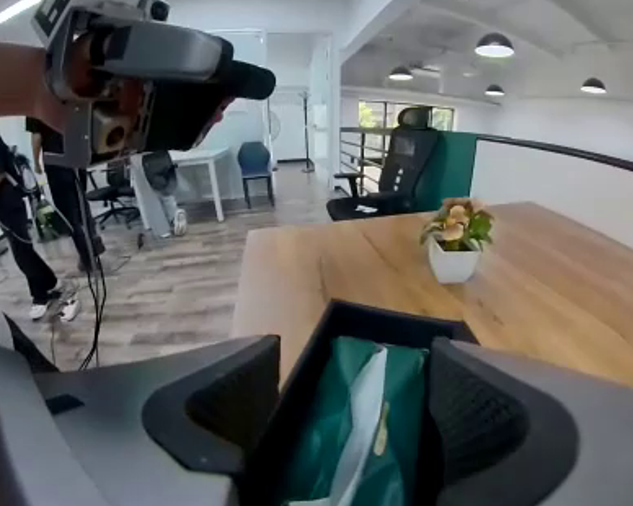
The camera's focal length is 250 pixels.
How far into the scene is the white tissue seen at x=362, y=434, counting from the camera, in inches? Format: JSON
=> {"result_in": 5.1}
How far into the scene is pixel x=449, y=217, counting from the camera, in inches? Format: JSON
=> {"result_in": 13.5}
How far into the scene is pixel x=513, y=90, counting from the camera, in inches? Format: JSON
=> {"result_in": 156.6}
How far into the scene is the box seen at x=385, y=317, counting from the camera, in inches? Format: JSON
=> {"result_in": 8.6}
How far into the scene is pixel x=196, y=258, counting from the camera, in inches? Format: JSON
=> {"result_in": 83.1}
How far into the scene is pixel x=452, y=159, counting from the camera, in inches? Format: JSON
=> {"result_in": 46.2}
